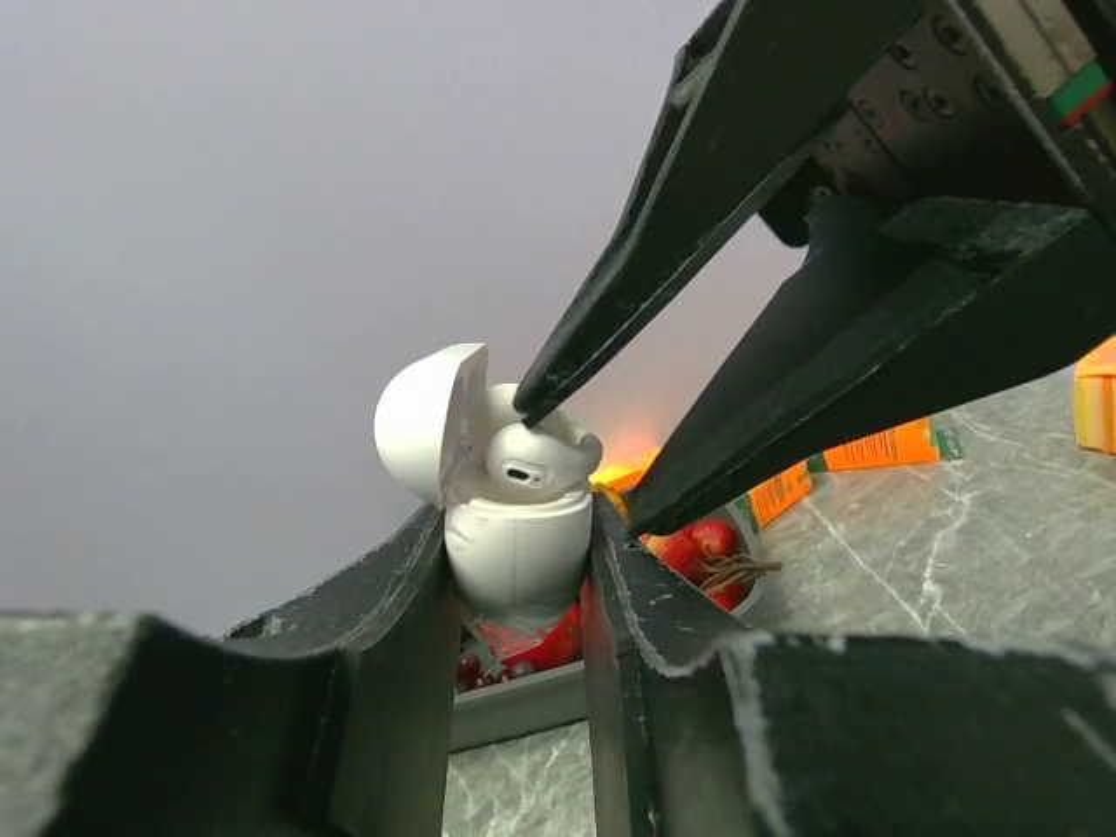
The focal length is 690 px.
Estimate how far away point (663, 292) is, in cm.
10.3
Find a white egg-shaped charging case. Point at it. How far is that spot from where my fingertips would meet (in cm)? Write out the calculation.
Where the fingertips would meet: at (528, 504), depth ≈ 14.9 cm
White egg-shaped charging case: at (510, 483), depth ≈ 10.7 cm
Forward = object depth − fingertip depth = 10.7 − 14.9 = -4.2 cm
Right of the fingertips ≈ -0.1 cm
Down from the fingertips ≈ -0.8 cm
Straight-line distance = √(forward² + right² + down²) = √((-4.2)² + (-0.1)² + (-0.8)²) = 4.3 cm
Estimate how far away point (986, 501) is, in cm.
61.3
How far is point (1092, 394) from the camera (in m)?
0.612
